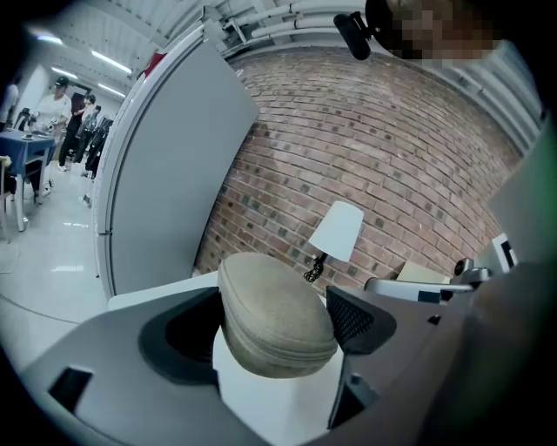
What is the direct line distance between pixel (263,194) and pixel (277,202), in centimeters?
9.3 centimeters.
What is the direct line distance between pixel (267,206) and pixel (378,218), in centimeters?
51.9 centimeters.
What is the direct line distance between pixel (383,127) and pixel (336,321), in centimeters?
83.2 centimeters.
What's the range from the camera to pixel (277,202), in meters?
0.652 meters.
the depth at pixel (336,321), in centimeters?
7.0 centimeters.
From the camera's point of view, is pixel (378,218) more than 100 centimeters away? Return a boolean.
False
